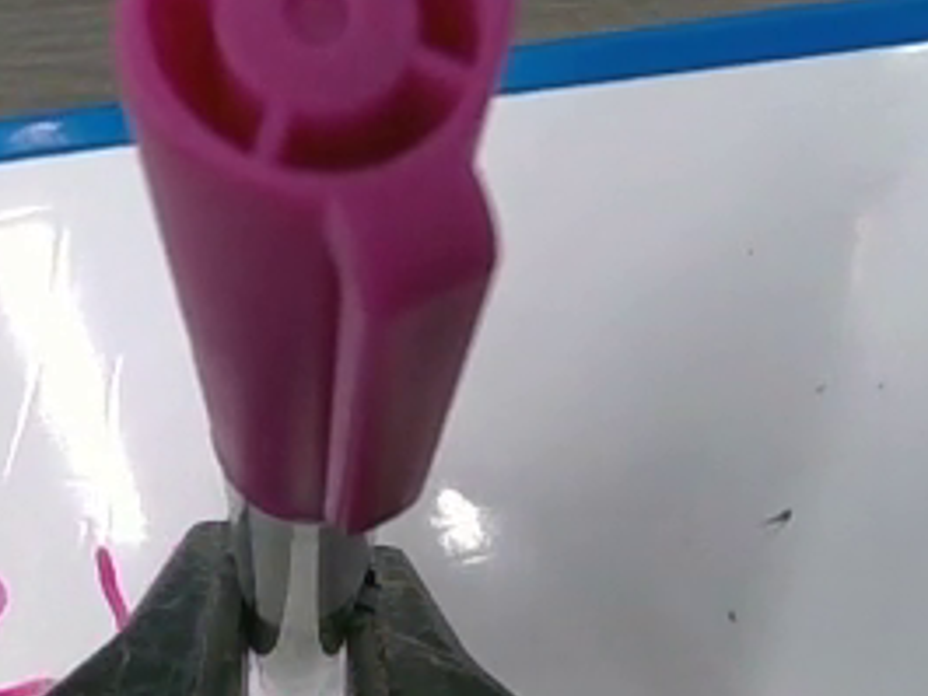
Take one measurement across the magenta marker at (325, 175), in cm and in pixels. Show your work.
Actual span ≈ 1.4 cm
Edge pixels: (145, 164), (480, 186)
Span in pixels = √((480 − 145)² + (186 − 164)²) = 336 px
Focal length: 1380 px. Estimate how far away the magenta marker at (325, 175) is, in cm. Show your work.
Distance from the camera = focal length × actual span / span in pixels = 1380 × 1.4 / 336 = 5.7 cm
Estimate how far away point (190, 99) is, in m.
0.05
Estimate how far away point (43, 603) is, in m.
0.21
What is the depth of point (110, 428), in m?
0.20
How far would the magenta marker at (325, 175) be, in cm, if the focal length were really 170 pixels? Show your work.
Distance from the camera = focal length × actual span / span in pixels = 170 × 1.4 / 336 = 0.7 cm
